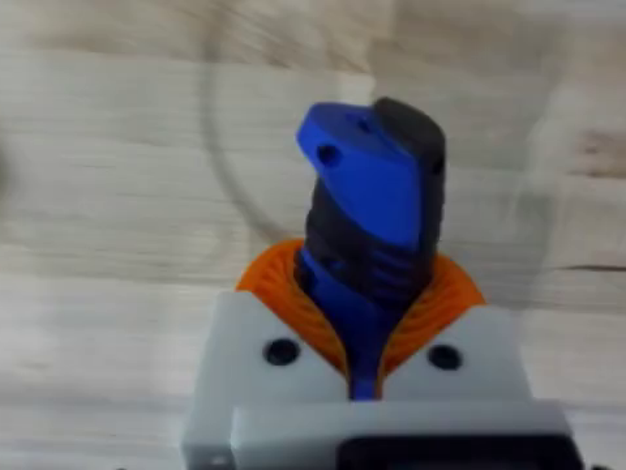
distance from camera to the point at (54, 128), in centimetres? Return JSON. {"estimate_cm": 27.2}
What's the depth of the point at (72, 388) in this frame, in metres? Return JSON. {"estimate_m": 0.357}
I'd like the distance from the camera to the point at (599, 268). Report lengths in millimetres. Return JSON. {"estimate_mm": 289}
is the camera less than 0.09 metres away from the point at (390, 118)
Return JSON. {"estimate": false}
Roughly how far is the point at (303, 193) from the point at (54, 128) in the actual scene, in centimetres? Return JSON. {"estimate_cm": 14.0}
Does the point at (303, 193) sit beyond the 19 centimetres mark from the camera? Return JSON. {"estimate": true}
